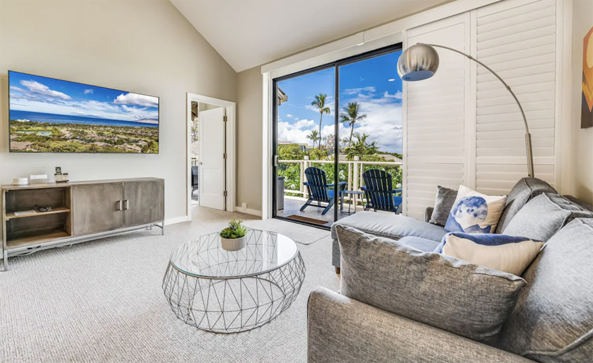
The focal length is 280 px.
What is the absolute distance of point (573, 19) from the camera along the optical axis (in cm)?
213

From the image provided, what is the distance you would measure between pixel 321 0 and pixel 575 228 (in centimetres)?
327

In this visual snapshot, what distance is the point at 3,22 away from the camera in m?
2.70

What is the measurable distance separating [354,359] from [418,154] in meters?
2.59

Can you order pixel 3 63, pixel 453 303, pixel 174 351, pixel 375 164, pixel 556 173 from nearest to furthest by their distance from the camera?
pixel 453 303 → pixel 174 351 → pixel 556 173 → pixel 3 63 → pixel 375 164

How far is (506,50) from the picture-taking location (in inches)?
95.4

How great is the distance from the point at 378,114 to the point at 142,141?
3734mm

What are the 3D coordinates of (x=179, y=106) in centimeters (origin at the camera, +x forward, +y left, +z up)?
(417, 176, 112)

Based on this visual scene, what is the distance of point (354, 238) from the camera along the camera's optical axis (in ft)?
2.67

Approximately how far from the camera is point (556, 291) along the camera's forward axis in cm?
64

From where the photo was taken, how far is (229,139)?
16.4ft

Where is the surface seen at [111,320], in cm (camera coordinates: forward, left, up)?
(174, 116, -87)

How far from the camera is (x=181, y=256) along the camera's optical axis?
1.85m

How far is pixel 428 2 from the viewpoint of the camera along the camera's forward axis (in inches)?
111

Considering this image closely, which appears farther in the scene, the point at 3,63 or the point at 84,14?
the point at 84,14

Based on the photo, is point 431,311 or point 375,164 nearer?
point 431,311

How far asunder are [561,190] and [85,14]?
16.7ft

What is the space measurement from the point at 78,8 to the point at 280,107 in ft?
9.12

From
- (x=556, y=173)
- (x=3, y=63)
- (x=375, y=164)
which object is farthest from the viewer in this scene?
(x=375, y=164)

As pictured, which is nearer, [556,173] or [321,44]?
[556,173]

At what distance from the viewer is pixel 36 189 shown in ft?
9.58

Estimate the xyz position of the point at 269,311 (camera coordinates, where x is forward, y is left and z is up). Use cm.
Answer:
(185, 18, -87)

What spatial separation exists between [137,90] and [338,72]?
8.93 feet
